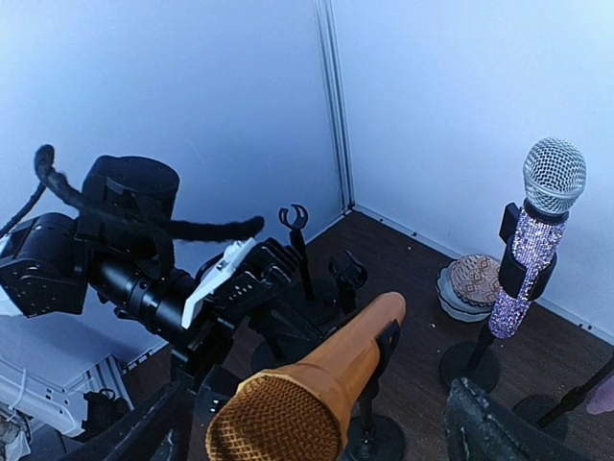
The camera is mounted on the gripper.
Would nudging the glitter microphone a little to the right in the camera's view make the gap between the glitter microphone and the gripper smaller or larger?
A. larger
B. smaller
A. larger
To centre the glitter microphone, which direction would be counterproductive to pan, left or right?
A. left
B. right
A. left
